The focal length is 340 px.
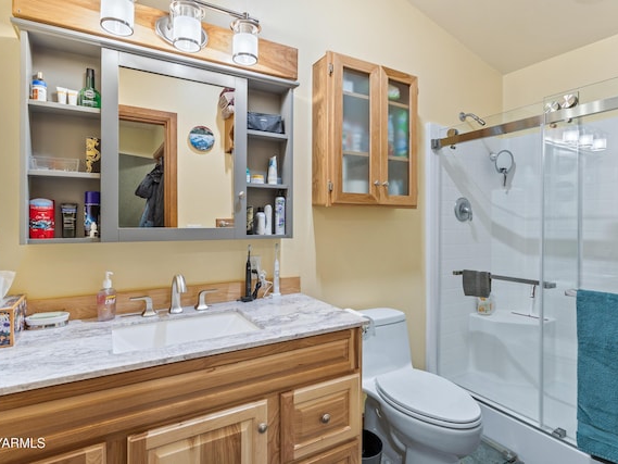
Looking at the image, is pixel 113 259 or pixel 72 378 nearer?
pixel 72 378

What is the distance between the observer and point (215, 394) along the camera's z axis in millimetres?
1022

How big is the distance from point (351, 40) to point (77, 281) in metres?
1.85

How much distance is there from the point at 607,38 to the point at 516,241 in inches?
52.0

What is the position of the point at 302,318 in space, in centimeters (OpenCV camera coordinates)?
(-3, 34, 132)

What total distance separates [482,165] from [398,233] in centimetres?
83

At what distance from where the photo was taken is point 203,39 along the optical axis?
4.51 feet

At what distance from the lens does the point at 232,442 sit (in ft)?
3.42

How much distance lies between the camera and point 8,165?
1195 millimetres

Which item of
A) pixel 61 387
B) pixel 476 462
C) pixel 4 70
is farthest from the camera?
pixel 476 462

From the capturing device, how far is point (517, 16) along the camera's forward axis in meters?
2.07

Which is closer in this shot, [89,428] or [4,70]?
[89,428]

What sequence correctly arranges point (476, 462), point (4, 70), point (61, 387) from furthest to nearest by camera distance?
point (476, 462), point (4, 70), point (61, 387)

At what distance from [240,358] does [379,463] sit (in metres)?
0.98

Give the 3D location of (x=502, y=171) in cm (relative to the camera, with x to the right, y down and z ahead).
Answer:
(135, -43, 240)

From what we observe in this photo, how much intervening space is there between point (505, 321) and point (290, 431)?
1807 millimetres

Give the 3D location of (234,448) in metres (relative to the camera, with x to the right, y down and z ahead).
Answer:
(-0.24, 0.67, 1.04)

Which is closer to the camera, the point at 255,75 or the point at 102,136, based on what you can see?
the point at 102,136

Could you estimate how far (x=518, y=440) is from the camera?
1849 mm

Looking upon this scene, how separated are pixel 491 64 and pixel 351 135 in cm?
156

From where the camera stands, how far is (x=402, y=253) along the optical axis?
217 centimetres

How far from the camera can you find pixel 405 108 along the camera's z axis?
1.91m

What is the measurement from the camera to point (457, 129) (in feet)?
7.36
